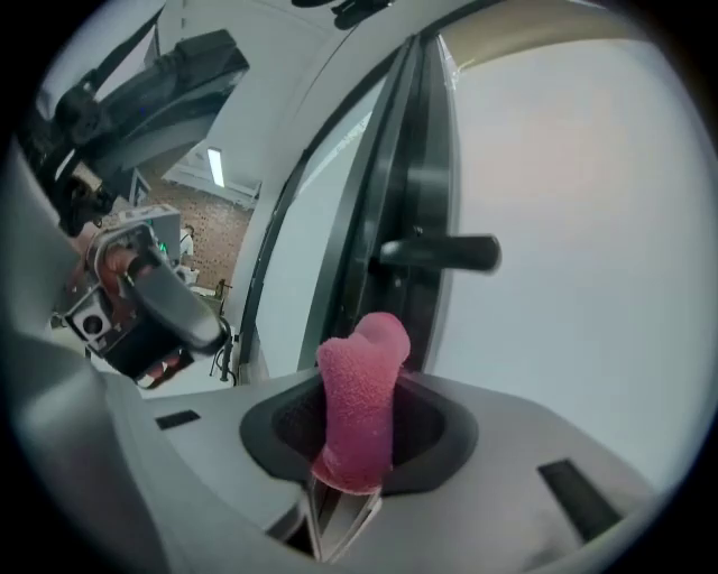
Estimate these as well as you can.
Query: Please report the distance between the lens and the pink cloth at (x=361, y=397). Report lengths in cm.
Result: 8 centimeters
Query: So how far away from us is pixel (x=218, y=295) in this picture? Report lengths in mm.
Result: 1551 millimeters
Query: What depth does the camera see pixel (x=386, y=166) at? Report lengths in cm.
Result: 23 centimeters
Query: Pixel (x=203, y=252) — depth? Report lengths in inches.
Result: 104 inches
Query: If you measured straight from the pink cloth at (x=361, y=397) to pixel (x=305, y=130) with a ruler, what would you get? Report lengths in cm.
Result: 226 centimeters
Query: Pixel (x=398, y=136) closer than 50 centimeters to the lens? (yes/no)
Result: Yes
